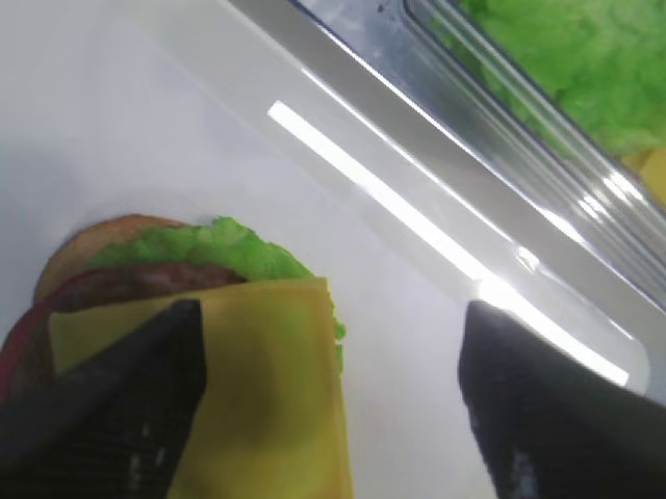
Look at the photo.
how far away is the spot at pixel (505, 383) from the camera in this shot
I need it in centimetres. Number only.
9.6
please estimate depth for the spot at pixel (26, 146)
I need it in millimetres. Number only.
208
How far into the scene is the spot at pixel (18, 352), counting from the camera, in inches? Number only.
6.8
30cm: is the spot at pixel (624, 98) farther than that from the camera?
Nope
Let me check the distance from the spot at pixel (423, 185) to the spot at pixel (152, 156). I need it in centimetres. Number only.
11.5
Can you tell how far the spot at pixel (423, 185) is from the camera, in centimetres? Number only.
22.1
